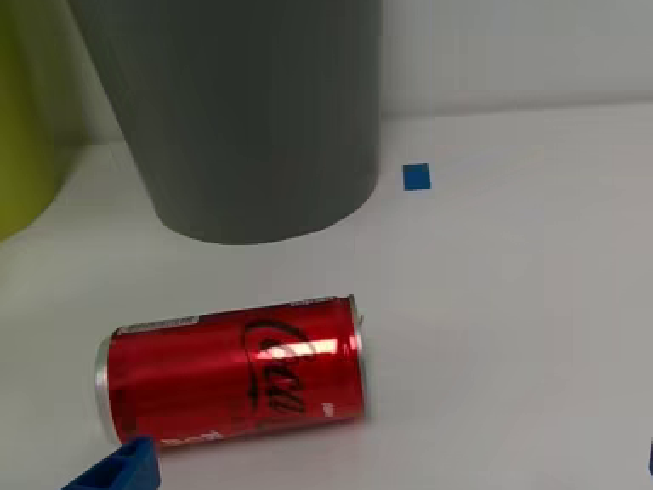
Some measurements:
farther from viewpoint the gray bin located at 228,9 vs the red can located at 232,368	gray bin
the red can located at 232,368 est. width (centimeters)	5.1
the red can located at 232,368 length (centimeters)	10.3
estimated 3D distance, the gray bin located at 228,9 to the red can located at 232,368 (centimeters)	18.0
